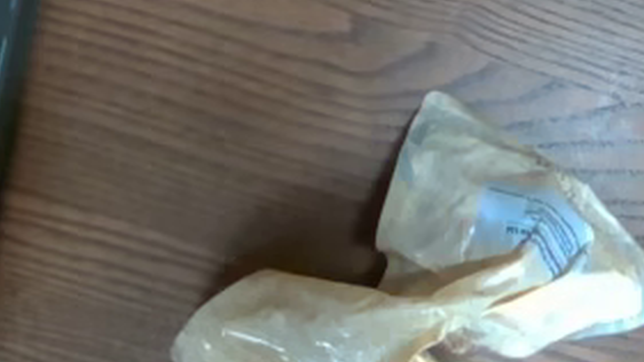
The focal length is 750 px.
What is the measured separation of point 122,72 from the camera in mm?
360

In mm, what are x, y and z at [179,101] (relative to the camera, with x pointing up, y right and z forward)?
(36, -63, 358)

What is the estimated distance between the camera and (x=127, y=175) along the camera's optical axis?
1.192 ft

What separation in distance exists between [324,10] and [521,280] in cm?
15.3

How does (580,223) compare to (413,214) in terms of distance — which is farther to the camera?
(413,214)

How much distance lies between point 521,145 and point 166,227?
6.71 inches

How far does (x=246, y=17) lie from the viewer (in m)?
0.352

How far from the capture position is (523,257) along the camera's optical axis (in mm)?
290

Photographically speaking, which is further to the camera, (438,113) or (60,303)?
(60,303)

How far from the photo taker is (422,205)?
34.9 cm

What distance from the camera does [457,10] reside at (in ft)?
1.120

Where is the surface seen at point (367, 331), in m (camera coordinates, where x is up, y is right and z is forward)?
(-0.061, 0.020, 0.304)

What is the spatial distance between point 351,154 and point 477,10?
3.51 inches

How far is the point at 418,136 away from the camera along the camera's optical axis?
345 millimetres

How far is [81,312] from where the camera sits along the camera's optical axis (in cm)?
37.0

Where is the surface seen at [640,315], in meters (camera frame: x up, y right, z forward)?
(-0.060, 0.142, 0.314)

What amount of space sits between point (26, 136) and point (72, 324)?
9.0 cm

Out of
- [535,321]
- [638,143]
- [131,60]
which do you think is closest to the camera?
[535,321]

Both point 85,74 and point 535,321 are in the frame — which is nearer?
point 535,321

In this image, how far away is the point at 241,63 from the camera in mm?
354

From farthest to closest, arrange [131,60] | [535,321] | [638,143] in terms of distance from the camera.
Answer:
[131,60]
[638,143]
[535,321]

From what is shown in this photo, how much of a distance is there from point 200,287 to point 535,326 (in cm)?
15.8

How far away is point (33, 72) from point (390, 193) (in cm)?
17.2
